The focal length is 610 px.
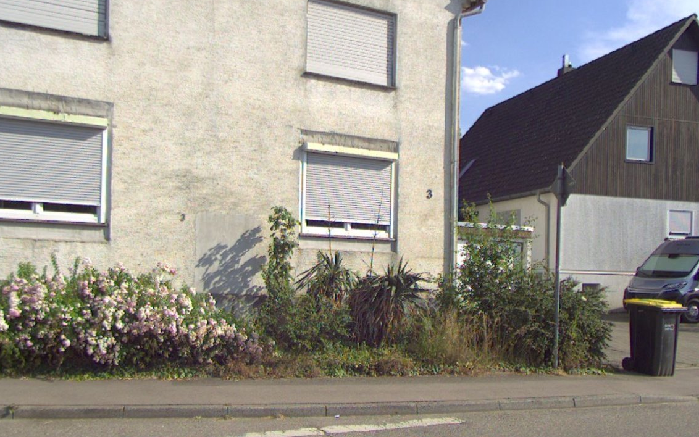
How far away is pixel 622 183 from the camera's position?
2201cm

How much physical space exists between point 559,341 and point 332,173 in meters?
4.73

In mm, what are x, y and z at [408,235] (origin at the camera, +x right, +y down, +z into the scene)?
(1126, 320, 11877)

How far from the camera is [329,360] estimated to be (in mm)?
7711

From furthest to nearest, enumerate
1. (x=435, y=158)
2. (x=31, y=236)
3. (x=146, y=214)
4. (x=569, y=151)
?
(x=569, y=151) → (x=435, y=158) → (x=146, y=214) → (x=31, y=236)

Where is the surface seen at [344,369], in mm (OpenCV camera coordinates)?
(-69, 1841, 7627)

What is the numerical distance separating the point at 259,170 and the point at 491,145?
1988 cm

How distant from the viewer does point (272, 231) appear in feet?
33.1

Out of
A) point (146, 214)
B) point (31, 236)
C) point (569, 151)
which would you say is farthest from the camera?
point (569, 151)

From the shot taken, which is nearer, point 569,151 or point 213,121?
point 213,121

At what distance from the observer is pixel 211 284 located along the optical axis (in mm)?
9915

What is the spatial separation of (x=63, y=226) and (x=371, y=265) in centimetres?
468

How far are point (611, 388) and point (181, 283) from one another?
5467 millimetres

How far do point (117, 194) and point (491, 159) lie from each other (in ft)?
66.4

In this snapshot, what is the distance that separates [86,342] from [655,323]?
8.07 m

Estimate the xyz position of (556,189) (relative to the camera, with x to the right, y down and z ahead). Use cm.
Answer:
(294, -38, 900)

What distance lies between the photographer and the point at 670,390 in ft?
25.3

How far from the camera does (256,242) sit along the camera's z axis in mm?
10339

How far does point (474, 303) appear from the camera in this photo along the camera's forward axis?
1032cm

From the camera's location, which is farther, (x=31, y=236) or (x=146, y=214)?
(x=146, y=214)

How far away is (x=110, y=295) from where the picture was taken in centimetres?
710

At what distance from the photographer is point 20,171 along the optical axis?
868 centimetres

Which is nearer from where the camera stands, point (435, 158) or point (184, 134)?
point (184, 134)
